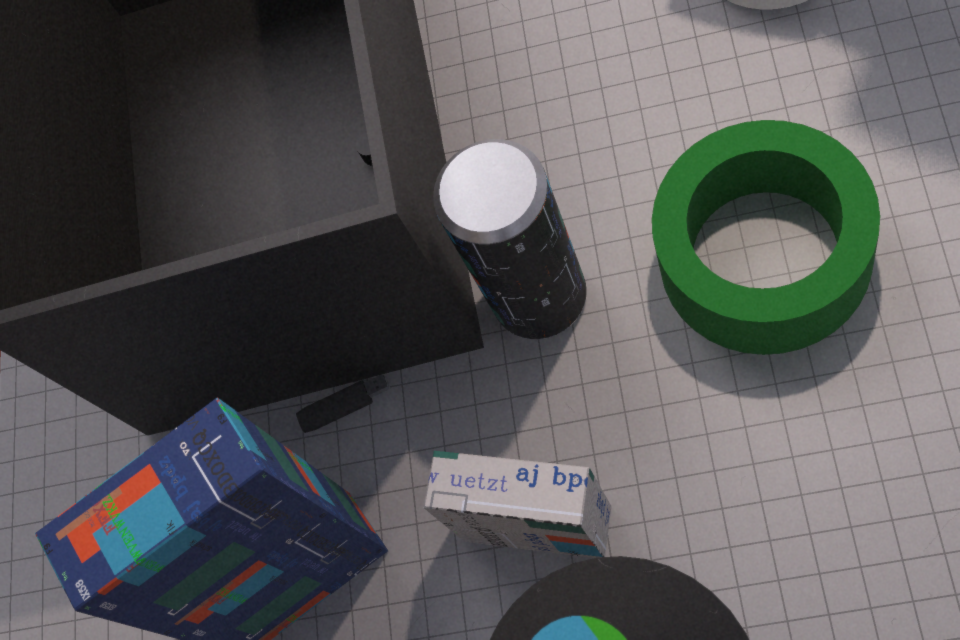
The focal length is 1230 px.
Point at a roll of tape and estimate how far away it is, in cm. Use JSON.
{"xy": [766, 170], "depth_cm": 64.9}
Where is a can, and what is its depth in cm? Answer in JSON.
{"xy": [511, 237], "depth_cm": 55.1}
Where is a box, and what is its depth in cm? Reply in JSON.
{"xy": [210, 535], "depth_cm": 50.6}
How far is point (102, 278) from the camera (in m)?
0.683
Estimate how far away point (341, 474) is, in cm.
66.9
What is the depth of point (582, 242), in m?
0.686
